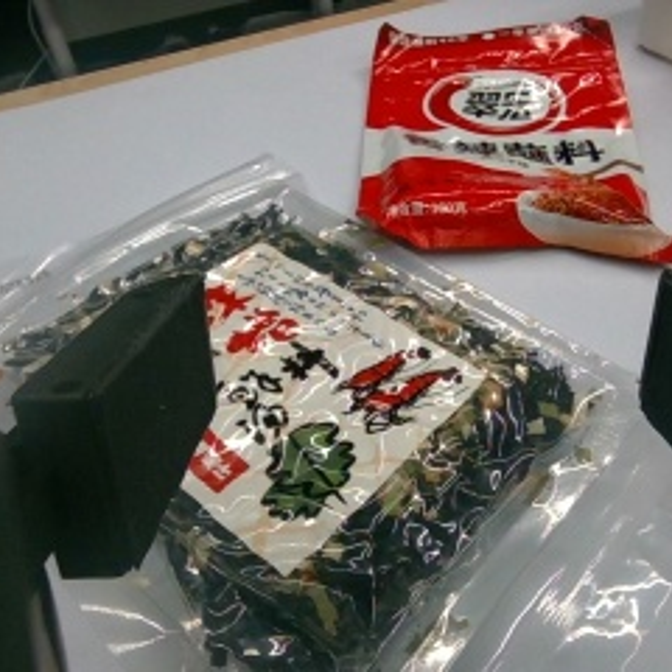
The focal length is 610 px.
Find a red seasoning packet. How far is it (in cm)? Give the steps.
Position in the image: (499, 133)
Edge pixels: (364, 125), (635, 141)
Apparent size = √((635 - 364)² + (141 - 125)²) = 271 px
Real size ≈ 15.7 cm
Distance from the camera = focal length × real size / apparent size = 610 × 15.7 / 271 = 35.3 cm
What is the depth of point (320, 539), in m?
0.171
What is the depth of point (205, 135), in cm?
36.0
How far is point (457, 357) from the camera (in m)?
0.225
